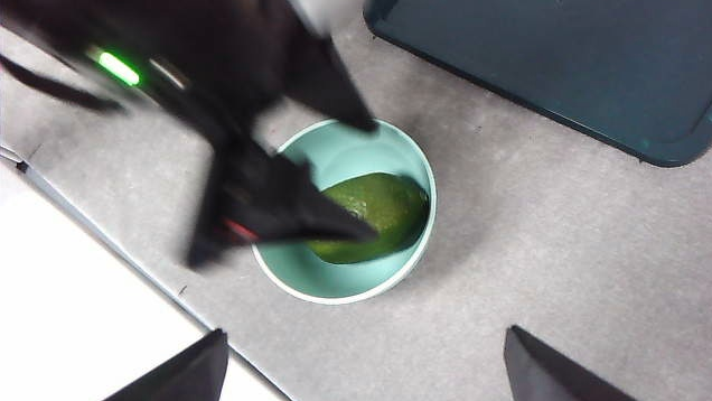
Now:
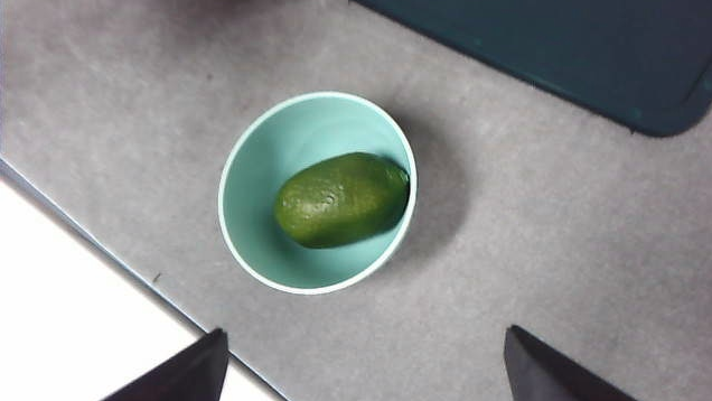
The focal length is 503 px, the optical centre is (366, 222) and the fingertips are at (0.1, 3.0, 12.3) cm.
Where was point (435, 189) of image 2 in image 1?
[452, 211]
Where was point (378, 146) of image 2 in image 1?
[400, 167]
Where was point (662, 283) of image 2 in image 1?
[670, 306]
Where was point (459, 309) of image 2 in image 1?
[474, 326]
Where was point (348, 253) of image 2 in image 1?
[368, 269]
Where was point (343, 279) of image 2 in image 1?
[362, 291]
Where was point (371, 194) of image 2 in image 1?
[392, 211]
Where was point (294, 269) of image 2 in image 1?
[315, 281]
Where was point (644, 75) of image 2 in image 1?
[652, 108]
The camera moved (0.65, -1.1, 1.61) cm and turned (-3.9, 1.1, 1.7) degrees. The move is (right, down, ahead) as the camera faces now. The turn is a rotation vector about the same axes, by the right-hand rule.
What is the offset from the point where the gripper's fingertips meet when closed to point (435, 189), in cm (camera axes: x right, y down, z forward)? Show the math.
Match in image 1: (452, 211)
Lens distortion: small
With the camera's turn undone = (452, 211) rotated by (3.9, -1.1, -1.7) degrees = (442, 174)
Shift in y = 174 - 189 = -15 px
Pixels from centre = 174 - 222 = -48 px
Depth = (focal length * move down - pixels from centre * move ahead) / shift = (503 * (-1.1) - (-48) * 1.61) / (-15) = (-553.3 - (-77.28)) / (-15) = -476.02 / (-15) = 31.7 cm
Right of the camera = (x - centre x) * depth / focal length = (435 - 366) * 31.7 / 503 = 4.3 cm
Down from the camera = (y - centre y) * depth / focal length = (189 - 222) * 31.7 / 503 = -2.1 cm
Offset = (right, down, depth) - fingertips = (4.3, -2.1, 31.7) - (0.1, 3.0, 12.3) = (4.2, -5.1, 19.4) cm
Would closing now pinch that exact spot? no
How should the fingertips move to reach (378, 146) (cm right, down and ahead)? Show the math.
Match in image 1: (400, 167)
Lens distortion: small, but the shift is too small to rely on once the turn is undone
Depth ≈ 32.0 cm
Right of the camera = (x - centre x) * depth / focal length = (378 - 366) * 32.0 / 503 = 0.8 cm
Down from the camera = (y - centre y) * depth / focal length = (146 - 222) * 32.0 / 503 = -4.8 cm
Offset = (right, down, depth) - fingertips = (0.8, -4.8, 32.0) - (0.1, 3.0, 12.3) = (0.7, -7.8, 19.7) cm
Would closing now pinch that exact spot? no
